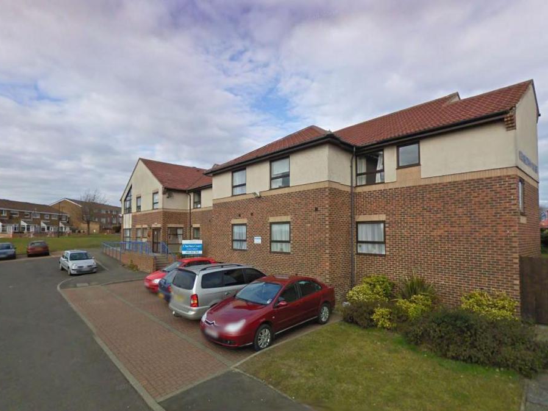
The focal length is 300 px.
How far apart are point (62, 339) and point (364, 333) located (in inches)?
297

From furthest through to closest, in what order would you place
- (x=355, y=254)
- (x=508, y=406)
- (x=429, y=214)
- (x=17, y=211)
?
(x=17, y=211)
(x=355, y=254)
(x=429, y=214)
(x=508, y=406)

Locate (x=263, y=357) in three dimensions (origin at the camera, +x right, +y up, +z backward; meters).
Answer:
(-0.18, -3.14, -6.31)

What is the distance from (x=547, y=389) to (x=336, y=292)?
644 cm

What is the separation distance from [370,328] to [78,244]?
43467 mm

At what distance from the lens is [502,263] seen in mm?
7519

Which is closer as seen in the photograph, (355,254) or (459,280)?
(459,280)

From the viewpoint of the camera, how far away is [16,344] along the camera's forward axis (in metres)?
7.93

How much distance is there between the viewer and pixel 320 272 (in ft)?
34.4

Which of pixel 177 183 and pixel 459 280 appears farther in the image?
pixel 177 183

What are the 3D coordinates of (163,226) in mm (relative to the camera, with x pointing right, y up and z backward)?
(-7726, -1508, -22578)

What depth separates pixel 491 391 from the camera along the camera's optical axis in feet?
14.7

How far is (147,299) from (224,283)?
194 inches

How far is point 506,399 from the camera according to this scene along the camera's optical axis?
4233 mm

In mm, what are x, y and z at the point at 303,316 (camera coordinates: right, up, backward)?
(805, -2896, -7827)

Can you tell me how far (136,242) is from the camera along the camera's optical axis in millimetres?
21967

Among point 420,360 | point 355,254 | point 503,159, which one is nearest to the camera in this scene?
point 420,360

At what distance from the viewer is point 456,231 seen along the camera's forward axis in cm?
844

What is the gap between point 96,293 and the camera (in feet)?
46.1

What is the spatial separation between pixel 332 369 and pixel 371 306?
9.72 feet

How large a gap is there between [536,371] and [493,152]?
5659mm

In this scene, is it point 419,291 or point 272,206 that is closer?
point 419,291

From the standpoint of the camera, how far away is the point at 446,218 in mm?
8704
